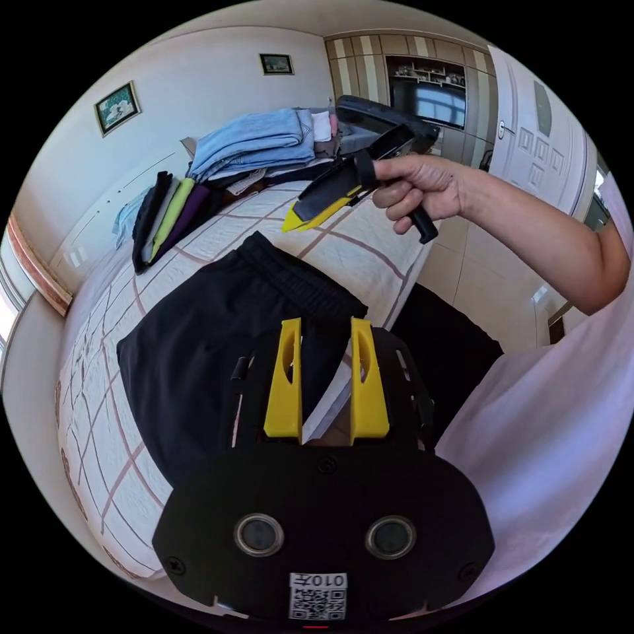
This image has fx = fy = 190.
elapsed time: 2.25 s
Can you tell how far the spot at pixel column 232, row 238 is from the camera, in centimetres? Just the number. 50.5
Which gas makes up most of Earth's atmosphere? Nitrogen
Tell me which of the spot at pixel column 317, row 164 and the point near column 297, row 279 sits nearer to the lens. point near column 297, row 279
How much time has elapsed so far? 2.25 seconds have elapsed.
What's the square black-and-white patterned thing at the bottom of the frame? It's a QR code label stuck on the near gripper.
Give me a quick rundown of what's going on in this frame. Someone in a bedroom is handling dark clothing on a bed using handheld grippers with yellow jaws. More folded clothes are stacked toward the far side of the bed. Two small framed pictures hang on the wall, and there's a white door on the right.
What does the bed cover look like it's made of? Fabric, probably quilted
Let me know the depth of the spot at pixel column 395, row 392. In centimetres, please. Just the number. 7.4
